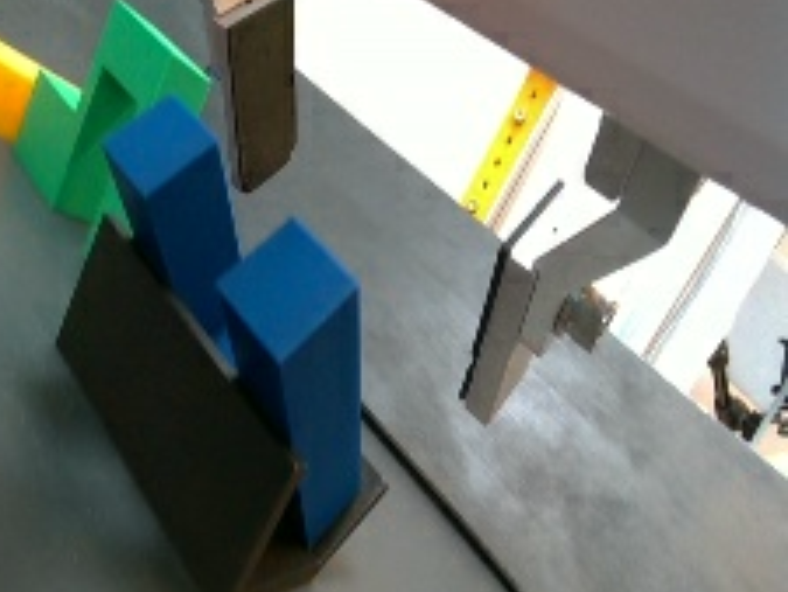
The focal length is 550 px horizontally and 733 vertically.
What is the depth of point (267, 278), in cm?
15.9
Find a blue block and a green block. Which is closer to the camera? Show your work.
Blue block: pixel (295, 313), depth ≈ 15.2 cm
Green block: pixel (64, 131), depth ≈ 32.6 cm
Compare the depths: 15.2 < 32.6
Closer: blue block
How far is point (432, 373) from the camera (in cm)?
42.8
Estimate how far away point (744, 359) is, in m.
2.16
